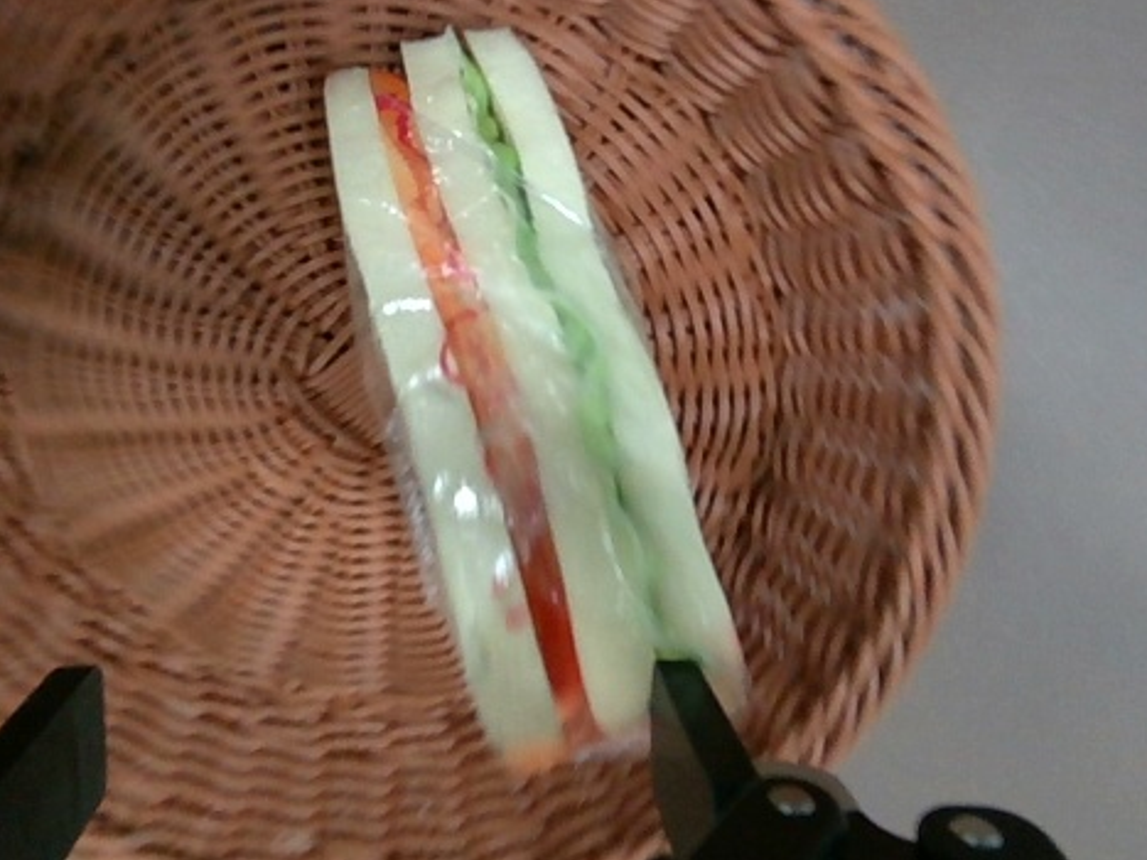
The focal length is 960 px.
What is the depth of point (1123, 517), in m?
0.281
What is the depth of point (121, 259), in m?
0.245
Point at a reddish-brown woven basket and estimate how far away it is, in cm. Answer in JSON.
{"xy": [67, 426], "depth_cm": 25.6}
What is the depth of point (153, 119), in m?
0.237
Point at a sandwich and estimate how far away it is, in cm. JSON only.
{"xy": [563, 546], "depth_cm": 16.5}
